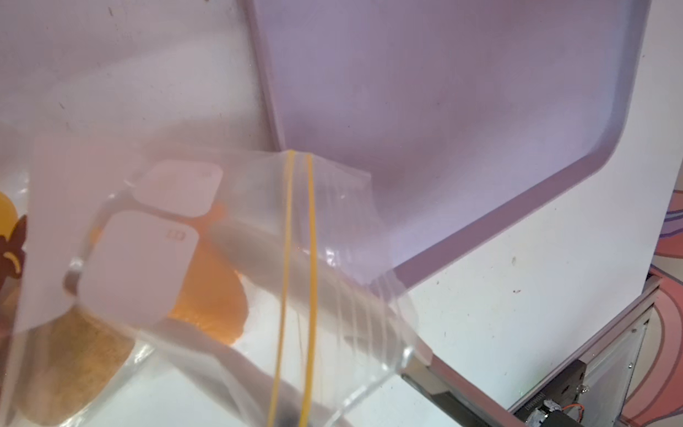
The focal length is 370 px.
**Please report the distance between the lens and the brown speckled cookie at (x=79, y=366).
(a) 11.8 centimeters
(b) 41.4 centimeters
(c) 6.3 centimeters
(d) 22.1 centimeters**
a

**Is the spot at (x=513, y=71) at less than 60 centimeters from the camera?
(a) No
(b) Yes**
b

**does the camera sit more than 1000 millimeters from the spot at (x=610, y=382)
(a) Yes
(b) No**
b

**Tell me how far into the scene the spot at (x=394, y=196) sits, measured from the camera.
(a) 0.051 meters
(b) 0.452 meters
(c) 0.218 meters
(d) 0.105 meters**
c

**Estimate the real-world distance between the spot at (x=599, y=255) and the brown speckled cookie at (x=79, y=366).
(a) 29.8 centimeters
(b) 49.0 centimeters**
b

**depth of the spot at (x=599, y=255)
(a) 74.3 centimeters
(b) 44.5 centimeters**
b

